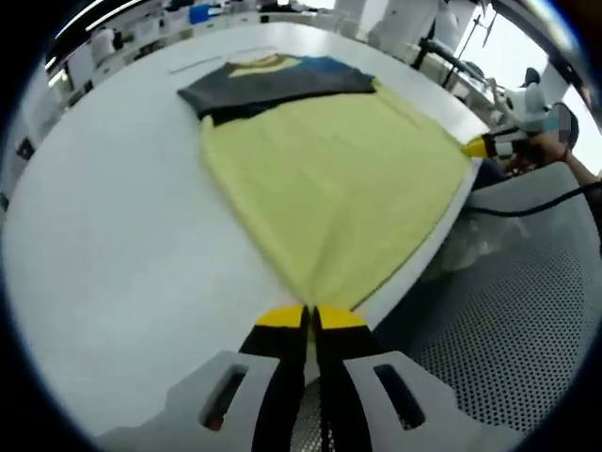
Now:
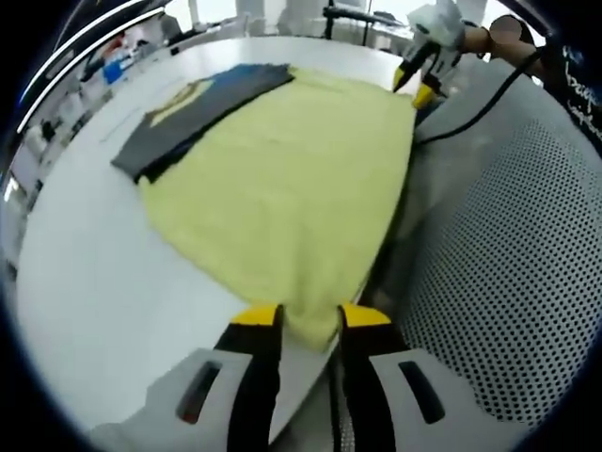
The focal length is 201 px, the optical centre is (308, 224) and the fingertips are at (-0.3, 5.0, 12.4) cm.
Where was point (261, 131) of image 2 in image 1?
[332, 124]
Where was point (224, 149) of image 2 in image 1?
[294, 125]
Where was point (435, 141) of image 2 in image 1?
[484, 213]
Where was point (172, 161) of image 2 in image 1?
[242, 115]
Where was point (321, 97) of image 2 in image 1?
[396, 122]
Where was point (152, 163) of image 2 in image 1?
[223, 108]
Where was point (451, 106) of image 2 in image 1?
[510, 188]
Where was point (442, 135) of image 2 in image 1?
[493, 211]
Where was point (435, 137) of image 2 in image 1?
[486, 211]
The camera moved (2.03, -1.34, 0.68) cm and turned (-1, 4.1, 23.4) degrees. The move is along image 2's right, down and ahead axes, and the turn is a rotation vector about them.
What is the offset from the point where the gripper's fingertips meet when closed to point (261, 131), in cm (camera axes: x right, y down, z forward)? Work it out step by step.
Match in image 1: (332, 124)
Lens distortion: too large to triangulate
Depth by eye ≈ 20.8 cm
Right of the camera ≈ -5.5 cm
Down from the camera ≈ -10.6 cm
From the fingertips = (right, down, depth) − fingertips = (-5.5, -10.6, 20.8) − (-0.3, 5.0, 12.4) = (-5.2, -15.6, 8.4) cm
Would closing now pinch that exact spot? no
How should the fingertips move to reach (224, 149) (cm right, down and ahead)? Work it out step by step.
Match in image 1: (294, 125)
Lens distortion: too large to triangulate
Depth by eye ≈ 19.4 cm
Right of the camera ≈ -9.2 cm
Down from the camera ≈ -8.1 cm
From the fingertips = (right, down, depth) − fingertips = (-9.2, -8.1, 19.4) − (-0.3, 5.0, 12.4) = (-8.9, -13.1, 7.0) cm
Would closing now pinch that exact spot? no
